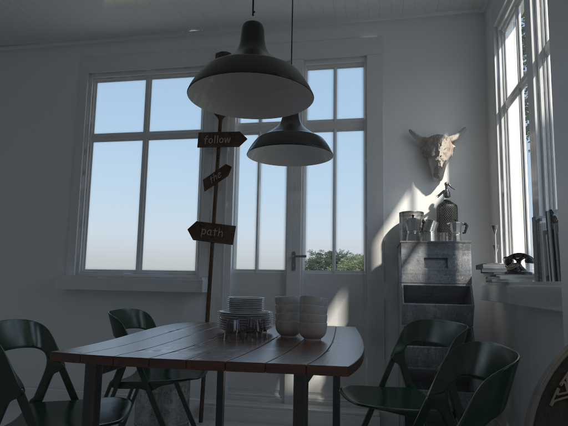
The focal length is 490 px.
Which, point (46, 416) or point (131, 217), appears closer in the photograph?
point (46, 416)

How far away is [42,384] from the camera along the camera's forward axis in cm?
253

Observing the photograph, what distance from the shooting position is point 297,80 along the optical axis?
2316 millimetres

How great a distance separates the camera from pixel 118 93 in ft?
16.7

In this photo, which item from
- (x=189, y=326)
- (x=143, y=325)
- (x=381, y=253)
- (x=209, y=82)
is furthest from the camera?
(x=381, y=253)

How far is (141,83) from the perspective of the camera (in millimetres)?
5055

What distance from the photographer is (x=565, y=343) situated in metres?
2.10

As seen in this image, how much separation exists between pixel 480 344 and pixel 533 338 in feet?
4.77

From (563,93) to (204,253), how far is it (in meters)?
3.29

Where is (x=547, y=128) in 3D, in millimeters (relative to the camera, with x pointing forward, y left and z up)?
(2949, -1582, 561)

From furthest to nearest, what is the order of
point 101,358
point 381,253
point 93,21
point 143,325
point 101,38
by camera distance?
point 101,38 > point 93,21 > point 381,253 > point 143,325 > point 101,358

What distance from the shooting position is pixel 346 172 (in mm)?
4549

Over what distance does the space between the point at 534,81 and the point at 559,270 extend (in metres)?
1.35

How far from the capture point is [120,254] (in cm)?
486

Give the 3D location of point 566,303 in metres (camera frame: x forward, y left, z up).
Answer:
(2.09, -1.20, -0.35)

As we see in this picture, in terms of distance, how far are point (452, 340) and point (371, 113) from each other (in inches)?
94.8

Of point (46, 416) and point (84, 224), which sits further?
point (84, 224)

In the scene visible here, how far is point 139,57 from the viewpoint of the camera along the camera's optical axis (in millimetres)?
5014

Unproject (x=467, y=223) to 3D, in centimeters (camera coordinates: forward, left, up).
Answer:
(424, -158, -1)

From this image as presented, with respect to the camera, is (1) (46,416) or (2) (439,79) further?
(2) (439,79)

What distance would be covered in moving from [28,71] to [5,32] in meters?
0.41

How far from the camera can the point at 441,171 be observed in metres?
4.21

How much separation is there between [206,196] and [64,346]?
202cm
